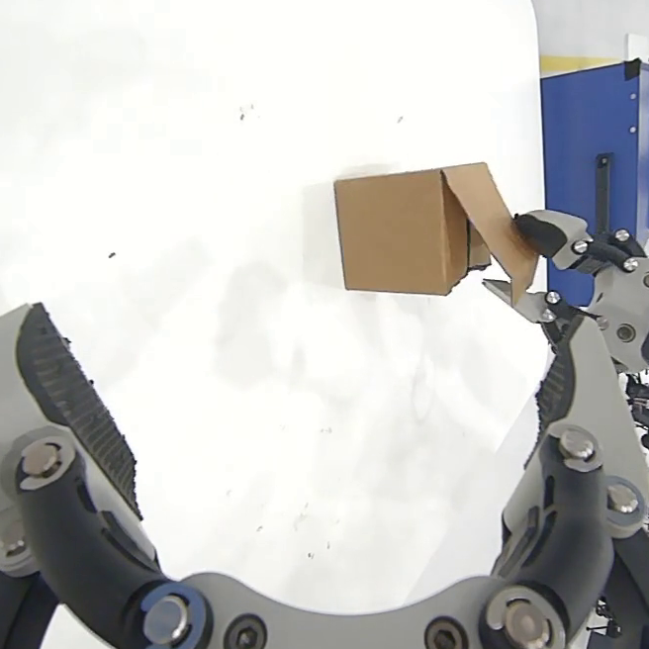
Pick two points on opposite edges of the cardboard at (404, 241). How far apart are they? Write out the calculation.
Real size: about 12.3 cm
Edges: (341, 249), (515, 229)
Size in pixels = sqrt((515 - 341)^2 + (249 - 229)^2) = 175 px
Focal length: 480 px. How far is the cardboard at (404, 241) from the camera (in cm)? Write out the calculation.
Distance = focal length * real size / size in pixels = 480 * 12.3 / 175 = 33.7 cm
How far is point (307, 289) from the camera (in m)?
0.32
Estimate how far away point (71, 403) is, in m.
0.09
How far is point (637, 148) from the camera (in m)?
0.74
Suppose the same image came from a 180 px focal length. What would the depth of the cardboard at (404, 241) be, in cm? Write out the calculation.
Distance = focal length * real size / size in pixels = 180 * 12.3 / 175 = 12.7 cm
